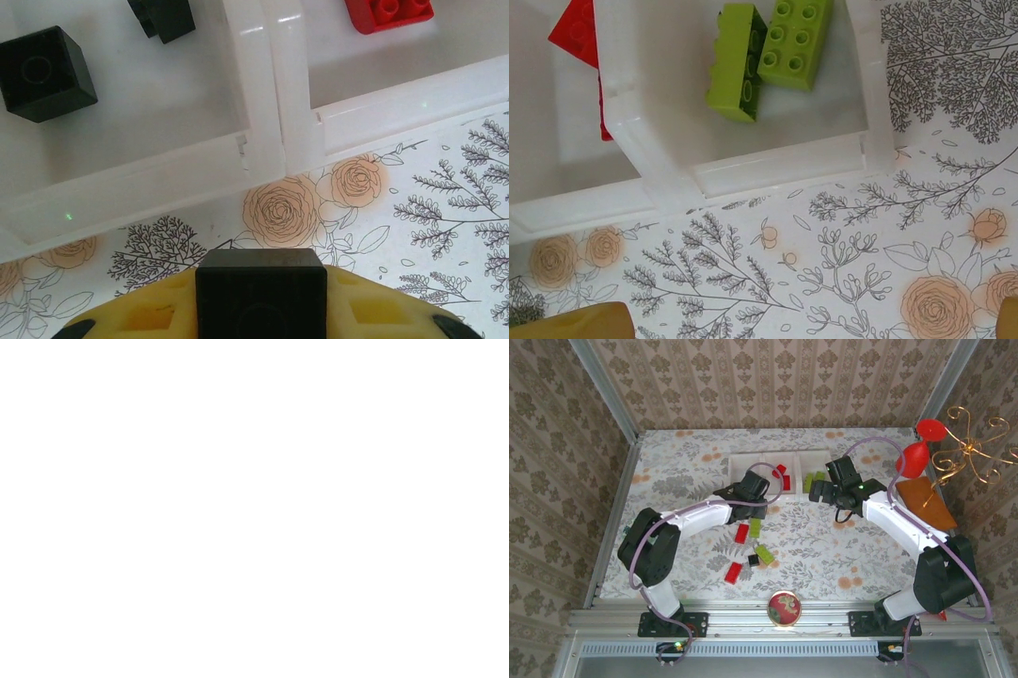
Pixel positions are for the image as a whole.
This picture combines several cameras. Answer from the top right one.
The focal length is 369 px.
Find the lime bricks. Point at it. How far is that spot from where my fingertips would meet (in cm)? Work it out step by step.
Where the fingertips would meet: pixel (815, 318), depth ~ 9.3 cm
Lime bricks: pixel (772, 42), depth ~ 22.0 cm
Ahead = object depth - fingertip depth = 22.0 - 9.3 = 12.7 cm
Right of the fingertips ~ -2.4 cm
Down from the fingertips ~ -11.7 cm
Distance = sqrt(ahead**2 + right**2 + down**2) = sqrt(12.7**2 + (-2.4)**2 + (-11.7)**2) = 17.4 cm
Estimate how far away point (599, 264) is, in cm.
25.2
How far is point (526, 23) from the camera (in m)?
0.255
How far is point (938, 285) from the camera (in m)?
0.209
